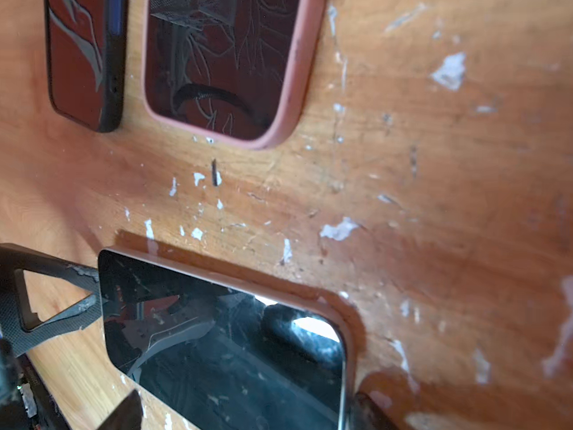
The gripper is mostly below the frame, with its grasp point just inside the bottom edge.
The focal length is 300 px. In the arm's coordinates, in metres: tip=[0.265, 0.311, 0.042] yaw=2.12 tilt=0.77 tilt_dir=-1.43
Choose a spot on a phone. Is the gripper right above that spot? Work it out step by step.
Phone: at (239, 353)
Going straight down, the gripper lands at: (276, 380)
Error right in the image ~ -0.018 m
Error up in the image ~ 0.004 m
Image right, in the arm's axes = (cos(yaw), sin(yaw)) = (cos(2.12), sin(2.12)) = (-0.522, 0.853)
Image up, in the arm's axes = (-sin(yaw), cos(yaw)) = (-0.853, -0.522)
Move = error right * image right + error up * image up = -0.018 * (-0.522, 0.853) + 0.004 * (-0.853, -0.522) = (0.006, -0.017) m
Target = tip + move = (0.265, 0.311) + (0.006, -0.017) = (0.271, 0.294) m
Distance to move = sqrt(0.006**2 + (-0.017)**2) = 0.018 m
Lined up (within 0.02 m)? 0.018 < 0.02, so yes
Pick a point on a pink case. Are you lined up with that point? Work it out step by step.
Pink case: at (277, 131)
Going straight down, the gripper lands at: (276, 380)
Error right in the image ~ 0.001 m
Error up in the image ~ 0.079 m
Image right, in the arm's axes = (cos(yaw), sin(yaw)) = (cos(2.12), sin(2.12)) = (-0.522, 0.853)
Image up, in the arm's axes = (-sin(yaw), cos(yaw)) = (-0.853, -0.522)
Move = error right * image right + error up * image up = 0.001 * (-0.522, 0.853) + 0.079 * (-0.853, -0.522) = (-0.068, -0.040) m
Target = tip + move = (0.265, 0.311) + (-0.068, -0.040) = (0.197, 0.271) m
Distance to move = sqrt((-0.068)**2 + (-0.040)**2) = 0.079 m
Lined up (within 0.02 m)? 0.079 >= 0.02, so no
